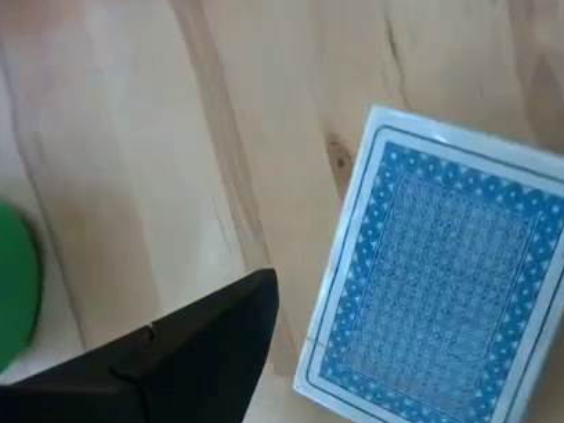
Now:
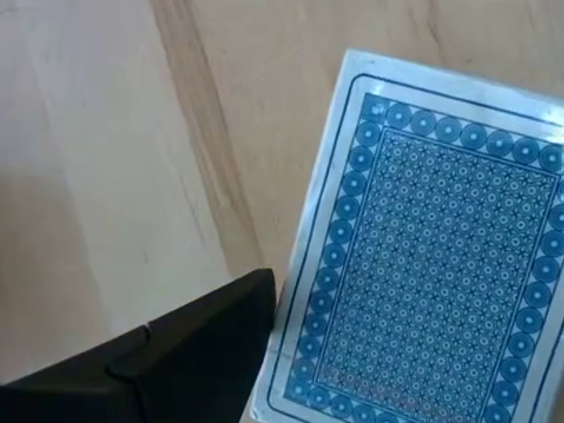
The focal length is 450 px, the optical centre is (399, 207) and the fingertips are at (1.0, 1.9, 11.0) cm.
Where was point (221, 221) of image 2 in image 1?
[240, 227]
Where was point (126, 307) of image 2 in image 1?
[173, 292]
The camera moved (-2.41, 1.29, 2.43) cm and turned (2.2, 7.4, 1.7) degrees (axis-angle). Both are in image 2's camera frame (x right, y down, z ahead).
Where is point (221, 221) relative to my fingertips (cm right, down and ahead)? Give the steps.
Same point in image 1: (240, 227)
Lens distortion: small
Without the rotation = (240, 227) rotated by (-2.2, -7.4, -1.7) degrees = (172, 252)
Parallax in x = 172 - 221 = -49 px
Pixels from centre = 172 - 399 = -227 px
Depth = (focal length * move right - pixels from centre * move ahead) / parallax = (450 * (-2.41) - (-227) * 2.43) / (-49) = (-1084.5 - (-551.61)) / (-49) = -532.89 / (-49) = 10.9 cm
Right of the camera = (x - centre x) * depth / focal length = (221 - 399) * 10.9 / 450 = -4.3 cm
Down from the camera = (y - centre y) * depth / focal length = (221 - 207) * 10.9 / 450 = 0.3 cm
Offset = (right, down, depth) - fingertips = (-4.3, 0.3, 10.9) - (1.0, 1.9, 11.0) = (-5.3, -1.6, -0.1) cm
Between the fingers? no
